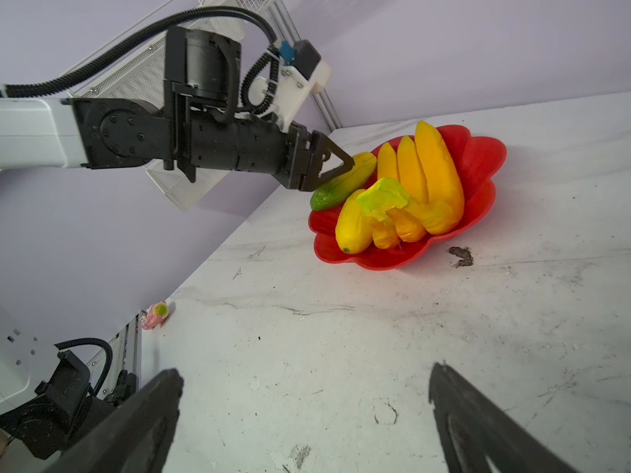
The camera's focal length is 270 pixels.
(1) depth from camera for the spot at <26, 142>
I need it in centimeters.
Solution: 21.7 centimetres
(2) How much farther away does the spot at <298, 70> sit than the spot at <536, 340>? I need it in centimeters.
Solution: 6.8 centimetres
(3) The spot at <91, 426> — depth? I need it in centimeters.
Solution: 34.7 centimetres
(4) Please report the distance between the lens and the spot at <372, 294>. I need it in centimeters.
Solution: 32.6 centimetres
(5) Please report the distance between the lens and the spot at <561, 313>. I need it in centimeters.
Solution: 22.1 centimetres
(6) Depth of the spot at <219, 289> from the viewer? I need it in centimeters.
Solution: 52.8 centimetres
(7) How long would a straight line from the spot at <298, 70> to the spot at <91, 426> be? I need it in centimeters.
Solution: 49.9 centimetres
